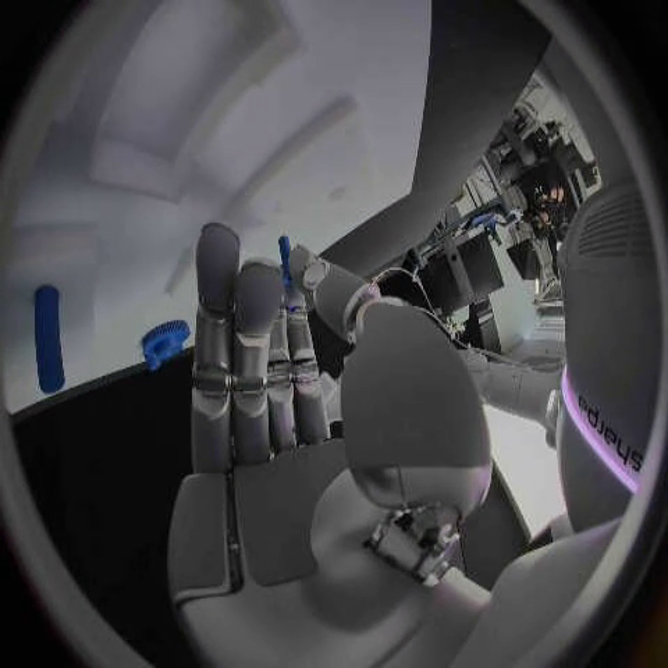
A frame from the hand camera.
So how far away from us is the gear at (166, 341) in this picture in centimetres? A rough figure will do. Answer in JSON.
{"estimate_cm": 17}
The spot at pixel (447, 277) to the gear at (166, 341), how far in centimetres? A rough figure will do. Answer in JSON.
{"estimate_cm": 130}
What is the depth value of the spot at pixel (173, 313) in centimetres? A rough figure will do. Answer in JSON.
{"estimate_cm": 16}
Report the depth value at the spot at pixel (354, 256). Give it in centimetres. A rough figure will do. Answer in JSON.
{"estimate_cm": 36}
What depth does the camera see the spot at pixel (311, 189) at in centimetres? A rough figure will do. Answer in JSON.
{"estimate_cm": 12}
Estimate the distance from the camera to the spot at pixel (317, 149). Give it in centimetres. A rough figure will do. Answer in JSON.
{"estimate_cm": 9}
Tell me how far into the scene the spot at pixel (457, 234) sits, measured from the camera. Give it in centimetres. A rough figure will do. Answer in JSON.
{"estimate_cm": 95}
